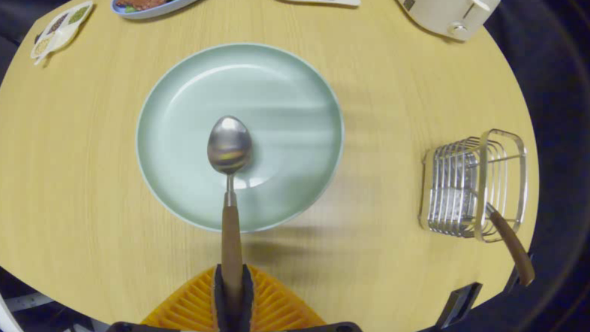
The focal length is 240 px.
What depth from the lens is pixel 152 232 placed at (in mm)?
209

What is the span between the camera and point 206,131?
8.88 inches

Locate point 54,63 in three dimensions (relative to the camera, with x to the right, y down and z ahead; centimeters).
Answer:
(-41.7, -22.3, 22.7)

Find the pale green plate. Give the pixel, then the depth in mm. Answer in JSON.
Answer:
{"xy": [275, 83], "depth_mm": 237}

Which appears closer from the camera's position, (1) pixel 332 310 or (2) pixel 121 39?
(1) pixel 332 310

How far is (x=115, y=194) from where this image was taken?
212 millimetres

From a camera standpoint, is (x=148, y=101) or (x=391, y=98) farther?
(x=391, y=98)

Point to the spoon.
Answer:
[230, 185]

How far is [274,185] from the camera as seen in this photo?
222 mm

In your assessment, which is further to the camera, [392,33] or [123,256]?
[392,33]

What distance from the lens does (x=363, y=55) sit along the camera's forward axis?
0.262 meters

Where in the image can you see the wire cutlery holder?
(472, 185)

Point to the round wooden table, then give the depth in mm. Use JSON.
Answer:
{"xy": [65, 173], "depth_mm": 207}

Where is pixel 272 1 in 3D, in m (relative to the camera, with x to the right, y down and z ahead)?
(-0.013, -0.272, 0.273)

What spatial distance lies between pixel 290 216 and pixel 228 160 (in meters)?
0.075

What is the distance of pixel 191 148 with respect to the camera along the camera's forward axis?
0.221 m

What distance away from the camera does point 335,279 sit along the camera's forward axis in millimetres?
216

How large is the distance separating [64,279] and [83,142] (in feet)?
0.782

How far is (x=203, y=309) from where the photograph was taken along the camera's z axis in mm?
84

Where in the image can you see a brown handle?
(512, 249)

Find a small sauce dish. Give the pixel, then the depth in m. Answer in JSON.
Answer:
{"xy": [60, 28], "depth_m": 0.221}

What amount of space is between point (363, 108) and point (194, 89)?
18.1 centimetres

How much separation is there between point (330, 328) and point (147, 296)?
0.784 ft
